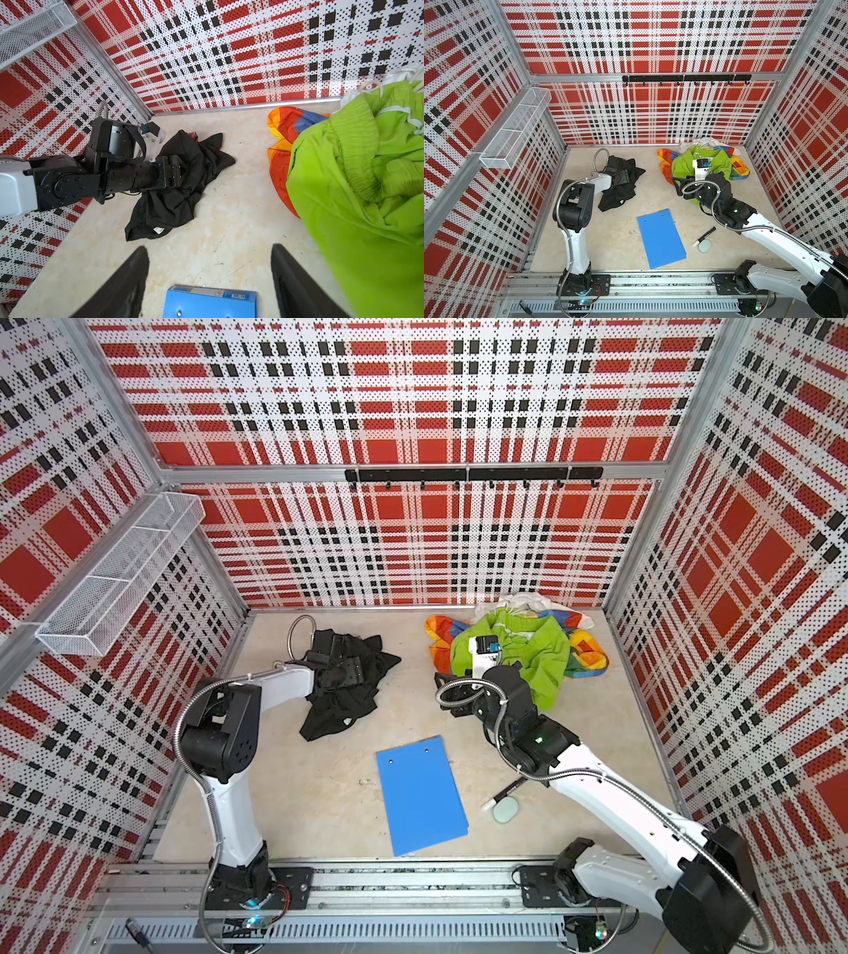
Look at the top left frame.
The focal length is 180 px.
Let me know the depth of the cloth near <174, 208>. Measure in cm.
40
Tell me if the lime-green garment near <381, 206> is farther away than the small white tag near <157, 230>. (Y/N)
N
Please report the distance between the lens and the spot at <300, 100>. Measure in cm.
53
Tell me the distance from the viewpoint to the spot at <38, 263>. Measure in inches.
22
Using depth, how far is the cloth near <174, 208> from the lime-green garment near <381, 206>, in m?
0.34
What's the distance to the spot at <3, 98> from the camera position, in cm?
48
